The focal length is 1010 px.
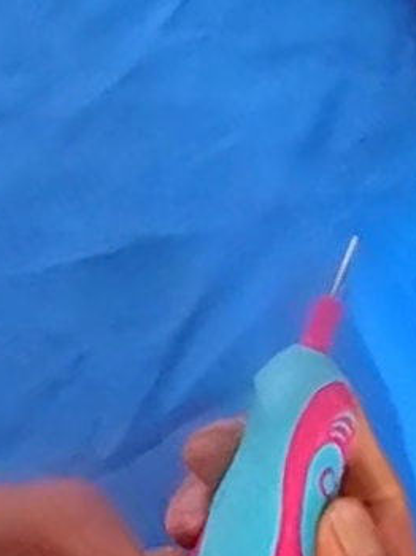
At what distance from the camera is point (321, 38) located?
1.307ft

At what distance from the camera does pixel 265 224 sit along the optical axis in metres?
0.365

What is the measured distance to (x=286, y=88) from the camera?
38.9cm

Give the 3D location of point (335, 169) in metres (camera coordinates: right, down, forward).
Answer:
(0.048, -0.040, 0.374)

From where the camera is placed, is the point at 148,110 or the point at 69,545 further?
the point at 148,110

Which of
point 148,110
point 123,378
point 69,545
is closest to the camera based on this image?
point 69,545

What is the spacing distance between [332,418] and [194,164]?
0.485 feet

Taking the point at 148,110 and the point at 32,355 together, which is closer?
the point at 32,355

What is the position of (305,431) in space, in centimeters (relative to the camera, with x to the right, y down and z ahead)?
(2.4, 3.8, 25.2)

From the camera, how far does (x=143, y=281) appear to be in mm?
359

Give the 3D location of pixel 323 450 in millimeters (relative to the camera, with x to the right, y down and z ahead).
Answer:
(29, 43, 252)

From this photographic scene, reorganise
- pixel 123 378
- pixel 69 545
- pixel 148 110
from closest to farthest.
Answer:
pixel 69 545
pixel 123 378
pixel 148 110

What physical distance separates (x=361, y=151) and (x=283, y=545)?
17.8 centimetres

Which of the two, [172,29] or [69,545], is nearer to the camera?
[69,545]

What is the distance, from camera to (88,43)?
395mm

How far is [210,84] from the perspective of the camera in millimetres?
388

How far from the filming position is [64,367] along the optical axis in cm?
34.7

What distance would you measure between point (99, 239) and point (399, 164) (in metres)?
0.114

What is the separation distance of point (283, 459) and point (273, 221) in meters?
0.131

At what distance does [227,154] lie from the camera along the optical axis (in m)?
0.376

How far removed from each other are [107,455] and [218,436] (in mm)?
78

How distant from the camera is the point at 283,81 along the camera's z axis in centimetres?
39.0

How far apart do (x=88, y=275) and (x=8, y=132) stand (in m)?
0.067
